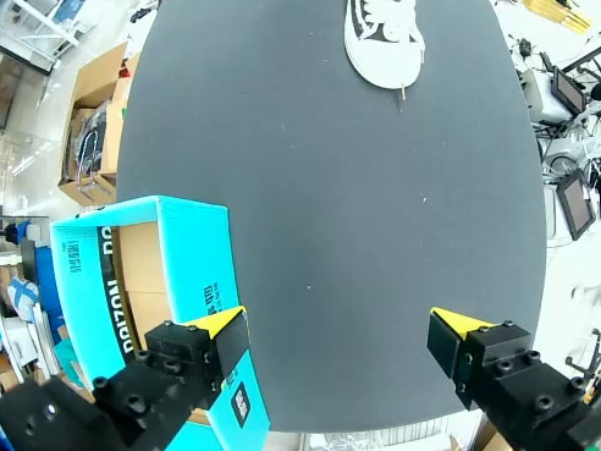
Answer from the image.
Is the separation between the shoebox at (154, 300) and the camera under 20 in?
Yes.

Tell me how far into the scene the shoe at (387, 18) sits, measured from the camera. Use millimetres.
224

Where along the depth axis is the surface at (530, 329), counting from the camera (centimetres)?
27.4

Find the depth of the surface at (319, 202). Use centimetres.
31.1

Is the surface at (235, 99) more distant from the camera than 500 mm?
No.

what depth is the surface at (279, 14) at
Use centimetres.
31.2

